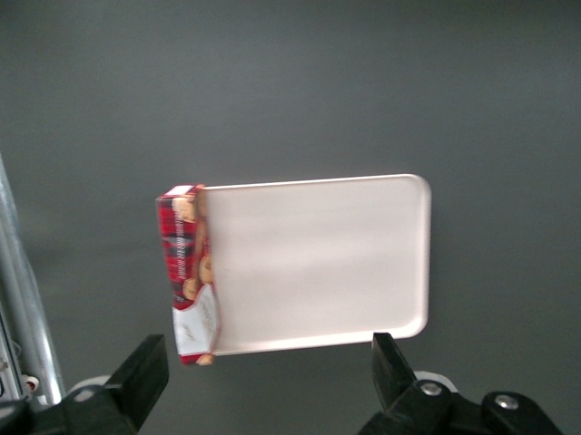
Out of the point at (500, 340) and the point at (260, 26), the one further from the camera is the point at (500, 340).
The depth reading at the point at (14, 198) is 48.2 centimeters.
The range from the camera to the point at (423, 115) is 49.5 centimeters.
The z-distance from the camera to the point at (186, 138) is 48.2 centimeters.
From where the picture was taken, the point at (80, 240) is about 49.6 centimeters away.
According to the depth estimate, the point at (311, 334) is 54.4 centimeters from the camera.
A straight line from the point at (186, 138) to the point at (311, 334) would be 34.4 centimeters long.
